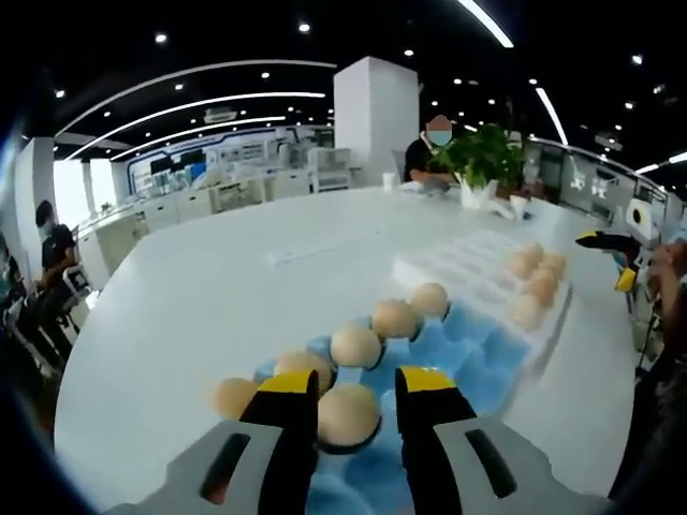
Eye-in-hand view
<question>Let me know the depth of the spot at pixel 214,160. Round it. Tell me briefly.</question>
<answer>Estimated at 510 cm.</answer>
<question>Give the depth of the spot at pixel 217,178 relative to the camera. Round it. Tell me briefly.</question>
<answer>225 cm, roughly.</answer>
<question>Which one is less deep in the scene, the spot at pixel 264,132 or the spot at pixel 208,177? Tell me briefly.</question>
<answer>The spot at pixel 208,177.</answer>
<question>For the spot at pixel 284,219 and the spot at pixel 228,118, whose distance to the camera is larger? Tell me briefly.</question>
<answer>It would be the spot at pixel 228,118.</answer>
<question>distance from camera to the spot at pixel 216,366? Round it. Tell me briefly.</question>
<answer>The camera is 19 cm from the spot at pixel 216,366.</answer>
